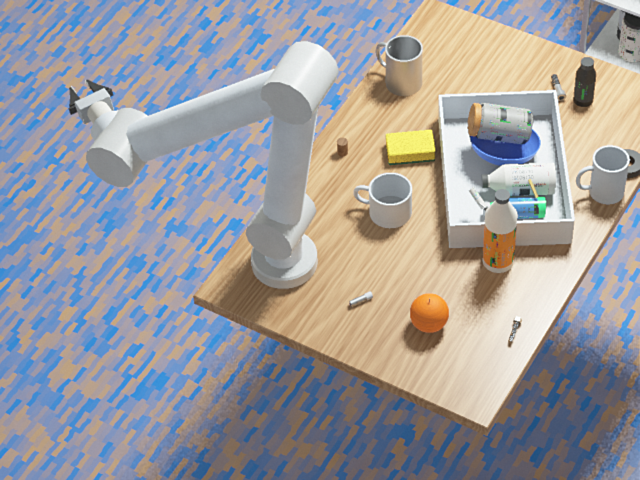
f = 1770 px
How far away does the sponge at (410, 147) sit from the point where this was shot?
A. 195 cm
B. 49 cm
C. 98 cm
D. 389 cm
D.
I want to know how far the bottle at (500, 234) is from the camera.
A. 981 cm
B. 595 cm
C. 218 cm
D. 360 cm
D.
Could you check if the jar at (500, 123) is closer to the camera than 200 cm?
A. No
B. Yes
A.
Q: distance between the bottle at (500, 234) and the sponge at (410, 147)?
A. 38 cm
B. 23 cm
A.
Quick one: depth of the spot at pixel (634, 218)?
A. 1204 cm
B. 481 cm
C. 1905 cm
D. 761 cm
B.
Checking: how far is the mug at (388, 199) from my camera right now?
A. 216 cm
B. 122 cm
C. 383 cm
D. 680 cm
C.
What depth would a depth sensor at the camera report for the spot at pixel (508, 61)?
A. 410 cm
B. 879 cm
A.
How much farther away does the spot at pixel (67, 229) sit than the spot at pixel (564, 191)?
A. 224 cm
B. 986 cm
C. 107 cm
D. 470 cm
C.
